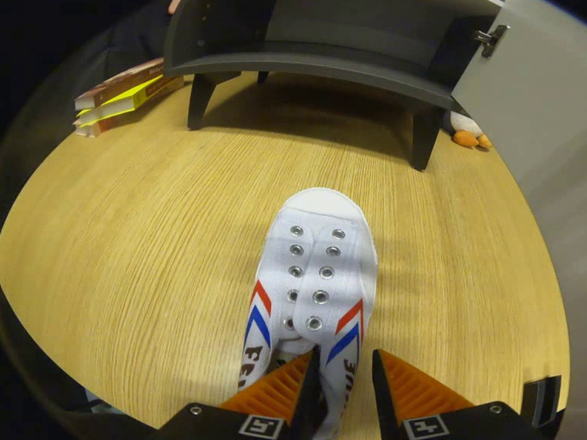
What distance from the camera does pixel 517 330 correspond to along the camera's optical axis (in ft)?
0.509

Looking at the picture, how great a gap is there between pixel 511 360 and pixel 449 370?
0.269ft

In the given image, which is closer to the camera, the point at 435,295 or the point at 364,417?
the point at 364,417

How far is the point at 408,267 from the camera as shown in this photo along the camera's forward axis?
0.203 meters

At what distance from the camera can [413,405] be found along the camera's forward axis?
0.066 meters

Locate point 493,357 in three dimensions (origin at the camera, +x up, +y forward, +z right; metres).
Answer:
(-0.141, 0.142, 0.177)

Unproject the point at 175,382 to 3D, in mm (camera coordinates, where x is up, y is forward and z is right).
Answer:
(-136, 143, -104)

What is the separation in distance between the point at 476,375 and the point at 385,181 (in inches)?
9.90

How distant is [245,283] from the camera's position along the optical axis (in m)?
0.194

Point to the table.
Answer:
(120, 258)

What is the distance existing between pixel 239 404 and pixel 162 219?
0.203 meters

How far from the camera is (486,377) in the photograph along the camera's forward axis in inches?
5.14

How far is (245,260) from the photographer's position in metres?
0.206

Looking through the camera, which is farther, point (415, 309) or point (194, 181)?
point (194, 181)

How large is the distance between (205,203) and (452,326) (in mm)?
264

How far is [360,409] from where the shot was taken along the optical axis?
5.06 inches

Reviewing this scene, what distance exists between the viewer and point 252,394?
8.8 centimetres
